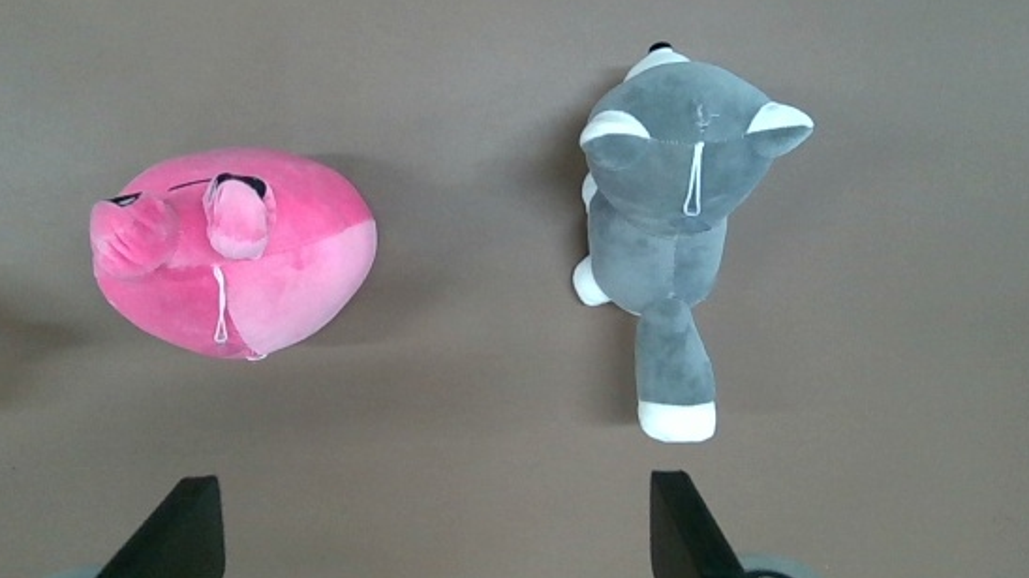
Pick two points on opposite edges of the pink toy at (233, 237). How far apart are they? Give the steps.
Actual span ≈ 13.7 cm
Edge pixels: (233, 149), (233, 357)
Span in the image = 357 - 149 = 208 px
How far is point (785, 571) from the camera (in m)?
0.615
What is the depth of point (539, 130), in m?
0.588
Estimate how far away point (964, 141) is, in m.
0.597
